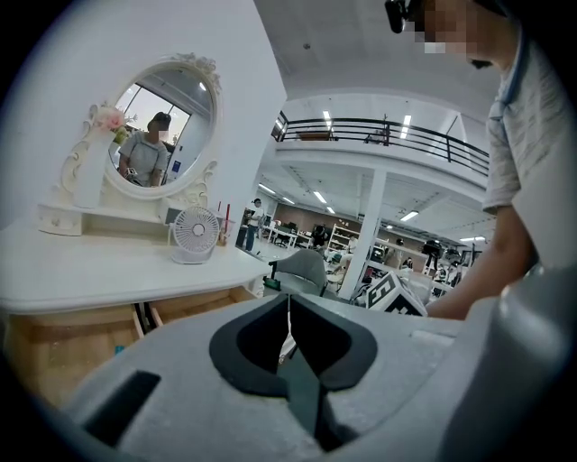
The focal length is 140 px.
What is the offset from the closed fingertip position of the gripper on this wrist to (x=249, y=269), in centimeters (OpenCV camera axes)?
(-16.8, 10.8, 40.8)

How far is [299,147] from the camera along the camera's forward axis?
2.881m

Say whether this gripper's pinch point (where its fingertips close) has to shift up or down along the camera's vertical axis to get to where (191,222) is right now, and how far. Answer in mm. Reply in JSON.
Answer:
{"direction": "up", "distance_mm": 73}

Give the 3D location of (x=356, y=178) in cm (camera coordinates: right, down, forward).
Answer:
(171.4, -129.5, 315.9)

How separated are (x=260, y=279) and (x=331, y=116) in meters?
4.632

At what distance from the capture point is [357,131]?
2.580 metres

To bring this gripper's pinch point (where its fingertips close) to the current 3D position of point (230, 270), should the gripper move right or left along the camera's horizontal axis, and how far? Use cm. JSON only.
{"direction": "left", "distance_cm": 21.9}

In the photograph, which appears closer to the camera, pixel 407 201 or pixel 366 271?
pixel 366 271

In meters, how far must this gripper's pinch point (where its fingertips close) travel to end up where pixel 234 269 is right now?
0.431

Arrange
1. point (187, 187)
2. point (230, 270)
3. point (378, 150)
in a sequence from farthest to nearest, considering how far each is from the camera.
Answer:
point (378, 150), point (187, 187), point (230, 270)

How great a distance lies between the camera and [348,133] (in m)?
2.636

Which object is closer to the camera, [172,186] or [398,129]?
[172,186]

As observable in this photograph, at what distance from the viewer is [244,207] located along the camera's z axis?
931 mm

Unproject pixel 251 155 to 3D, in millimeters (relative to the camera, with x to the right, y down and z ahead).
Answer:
(-257, -491, 832)

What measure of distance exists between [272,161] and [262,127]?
9.455 feet

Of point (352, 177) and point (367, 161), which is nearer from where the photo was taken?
point (367, 161)

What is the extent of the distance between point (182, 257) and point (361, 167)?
9.517 ft

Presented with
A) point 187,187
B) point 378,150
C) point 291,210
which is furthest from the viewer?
point 291,210

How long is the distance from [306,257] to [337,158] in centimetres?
227.4

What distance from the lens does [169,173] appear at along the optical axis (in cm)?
47.4

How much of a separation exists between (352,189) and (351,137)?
1.522 m

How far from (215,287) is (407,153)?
10.473 feet

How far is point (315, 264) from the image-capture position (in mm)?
1240

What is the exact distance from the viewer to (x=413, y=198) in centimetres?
292.8

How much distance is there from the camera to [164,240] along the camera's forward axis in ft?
1.433

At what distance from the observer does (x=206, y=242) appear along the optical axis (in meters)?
0.405

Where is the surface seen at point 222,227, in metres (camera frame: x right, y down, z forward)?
(-0.340, -0.005, 0.649)
